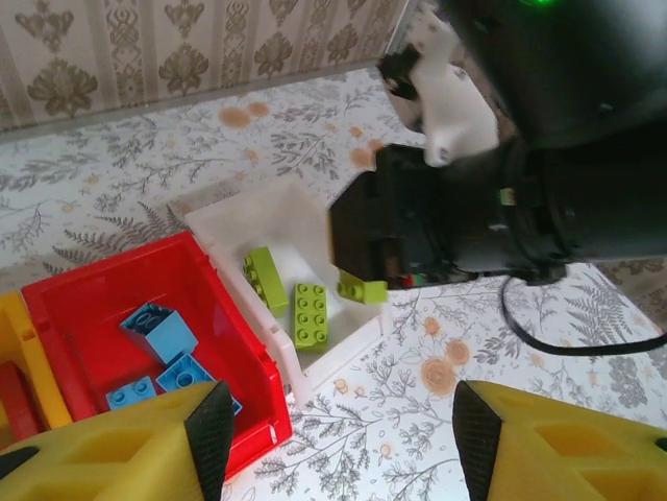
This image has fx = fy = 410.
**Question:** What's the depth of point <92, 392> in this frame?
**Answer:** around 31.0 cm

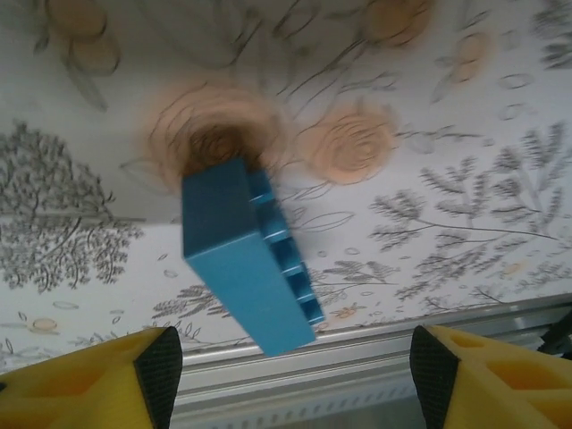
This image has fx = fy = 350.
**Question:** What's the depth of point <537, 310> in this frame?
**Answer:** around 24.4 cm

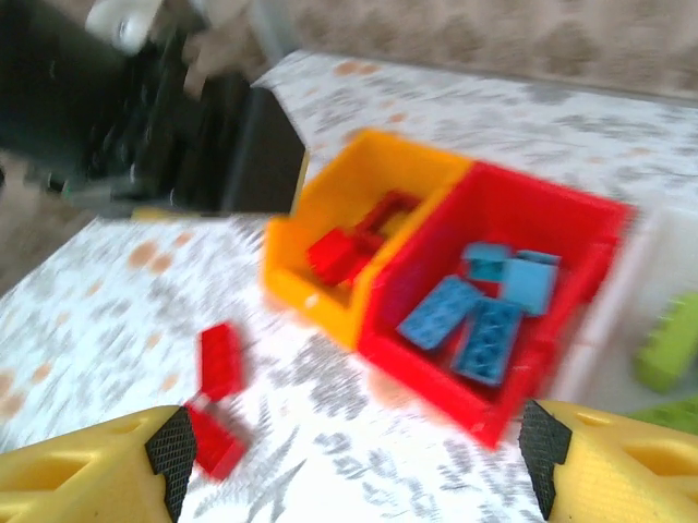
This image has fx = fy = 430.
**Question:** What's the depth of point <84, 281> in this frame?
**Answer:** around 51.9 cm

